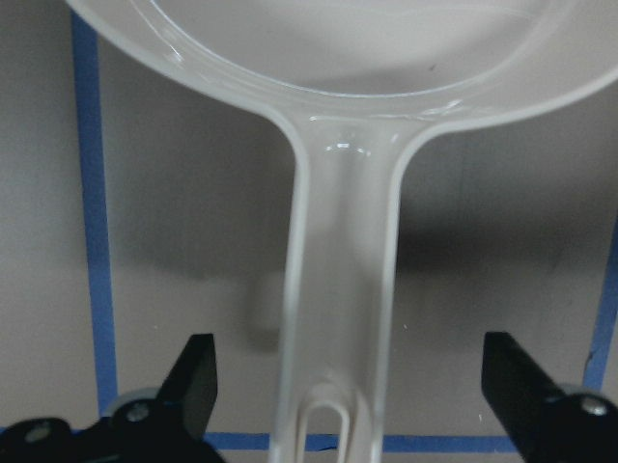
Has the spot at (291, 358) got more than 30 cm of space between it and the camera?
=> No
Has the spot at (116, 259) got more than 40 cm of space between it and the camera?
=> No
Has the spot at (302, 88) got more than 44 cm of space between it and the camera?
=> No
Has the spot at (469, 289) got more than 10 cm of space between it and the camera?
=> Yes
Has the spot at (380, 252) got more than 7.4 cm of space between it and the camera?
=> Yes
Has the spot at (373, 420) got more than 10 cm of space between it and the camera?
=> Yes
